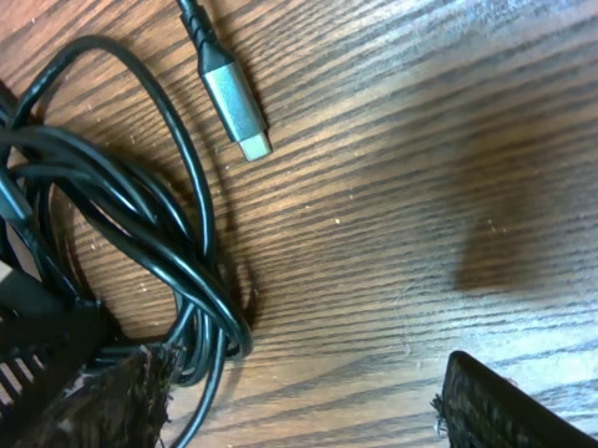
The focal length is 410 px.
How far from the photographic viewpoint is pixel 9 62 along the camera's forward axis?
6.25 inches

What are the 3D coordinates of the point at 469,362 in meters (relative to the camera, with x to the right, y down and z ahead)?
(0.036, 0.029, 0.084)

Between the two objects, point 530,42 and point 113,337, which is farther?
point 113,337

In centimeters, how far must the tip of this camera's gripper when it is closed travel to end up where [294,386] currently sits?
6.2

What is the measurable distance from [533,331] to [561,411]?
26 mm

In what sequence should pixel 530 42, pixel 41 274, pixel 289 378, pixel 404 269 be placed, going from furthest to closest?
pixel 41 274 → pixel 289 378 → pixel 404 269 → pixel 530 42

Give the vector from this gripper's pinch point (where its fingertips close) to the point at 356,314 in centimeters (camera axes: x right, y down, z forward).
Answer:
(1.6, -0.5, 3.5)

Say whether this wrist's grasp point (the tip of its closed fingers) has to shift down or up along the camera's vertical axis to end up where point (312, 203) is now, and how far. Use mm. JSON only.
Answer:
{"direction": "up", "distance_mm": 41}

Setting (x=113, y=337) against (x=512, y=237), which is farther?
(x=113, y=337)

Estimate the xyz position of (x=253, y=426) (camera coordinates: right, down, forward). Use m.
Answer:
(-0.019, 0.084, 0.167)

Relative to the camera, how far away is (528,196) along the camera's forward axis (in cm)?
9.9

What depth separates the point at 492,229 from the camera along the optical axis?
105mm

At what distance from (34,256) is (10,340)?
0.124 ft

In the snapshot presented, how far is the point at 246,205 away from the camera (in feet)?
0.440

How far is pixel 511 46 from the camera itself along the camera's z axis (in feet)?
0.297

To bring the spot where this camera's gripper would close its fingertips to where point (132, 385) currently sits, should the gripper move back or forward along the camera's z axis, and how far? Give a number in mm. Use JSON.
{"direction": "back", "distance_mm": 20}

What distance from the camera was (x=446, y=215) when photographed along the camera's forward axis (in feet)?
0.356

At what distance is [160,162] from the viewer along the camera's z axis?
0.470ft

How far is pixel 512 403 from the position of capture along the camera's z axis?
0.219 ft

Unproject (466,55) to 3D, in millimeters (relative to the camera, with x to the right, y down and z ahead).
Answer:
(40, -40, 95)

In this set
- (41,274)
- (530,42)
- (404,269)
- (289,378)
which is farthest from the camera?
(41,274)

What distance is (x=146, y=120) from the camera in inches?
5.51

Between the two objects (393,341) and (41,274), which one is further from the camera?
(41,274)

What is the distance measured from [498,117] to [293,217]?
6.4cm

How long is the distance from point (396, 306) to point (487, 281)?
28 millimetres

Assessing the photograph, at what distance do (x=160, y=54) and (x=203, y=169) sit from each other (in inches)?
1.53

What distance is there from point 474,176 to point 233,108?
0.068 meters
